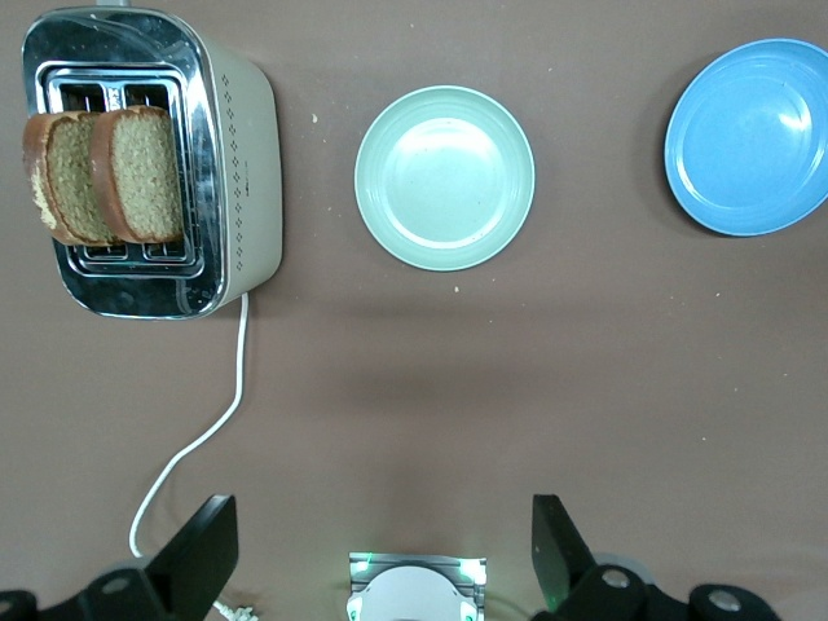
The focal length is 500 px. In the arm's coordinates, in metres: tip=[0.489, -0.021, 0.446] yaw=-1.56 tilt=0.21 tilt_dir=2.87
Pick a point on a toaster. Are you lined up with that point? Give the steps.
Toaster: pixel (96, 58)
Spot straight below the gripper: (431, 260)
Gap right in the picture ≈ -0.251 m
Gap up in the picture ≈ 0.191 m
Picture right, in the arm's axes = (cos(yaw), sin(yaw)) = (cos(-1.56), sin(-1.56)) = (0.011, -1.000)
Picture up, in the arm's axes = (-sin(yaw), cos(yaw)) = (1.000, 0.011)
Move = gap right · picture right + gap up · picture up = -0.251 · (0.011, -1.000) + 0.191 · (1.000, 0.011) = (0.188, 0.253) m
Goal = tip + move = (0.489, -0.021) + (0.188, 0.253) = (0.677, 0.232) m
Length of the move = √(0.188² + 0.253²) = 0.315 m
Lined up (within 0.02 m)? 0.315 ≥ 0.02, so no
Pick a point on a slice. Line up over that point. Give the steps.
Slice: pixel (133, 148)
Spot straight below the gripper: (431, 260)
Gap right in the picture ≈ -0.222 m
Gap up in the picture ≈ 0.124 m
Picture right, in the arm's axes = (cos(yaw), sin(yaw)) = (cos(-1.56), sin(-1.56)) = (0.011, -1.000)
Picture up, in the arm's axes = (-sin(yaw), cos(yaw)) = (1.000, 0.011)
Move = gap right · picture right + gap up · picture up = -0.222 · (0.011, -1.000) + 0.124 · (1.000, 0.011) = (0.122, 0.223) m
Goal = tip + move = (0.489, -0.021) + (0.122, 0.223) = (0.611, 0.202) m
Length of the move = √(0.122² + 0.223²) = 0.254 m
Lined up already (within 0.02 m)? 0.254 ≥ 0.02, so no
